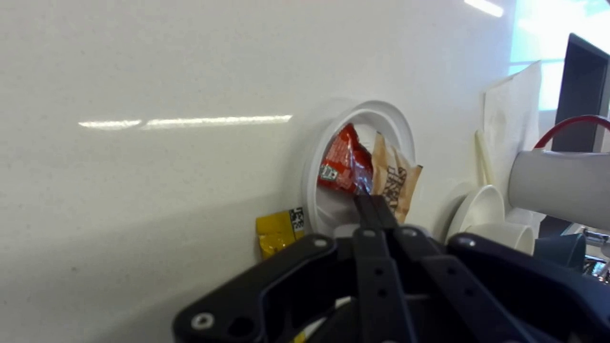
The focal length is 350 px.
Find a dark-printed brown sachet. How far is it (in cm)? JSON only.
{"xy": [392, 172], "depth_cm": 19.6}
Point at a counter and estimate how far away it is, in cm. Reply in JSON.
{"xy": [166, 191], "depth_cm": 13.1}
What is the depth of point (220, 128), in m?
0.142
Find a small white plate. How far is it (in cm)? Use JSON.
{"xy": [336, 207], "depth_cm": 18.6}
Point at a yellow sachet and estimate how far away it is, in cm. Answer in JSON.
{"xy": [276, 234], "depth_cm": 16.5}
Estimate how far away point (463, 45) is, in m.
0.277
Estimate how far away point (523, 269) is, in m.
0.104
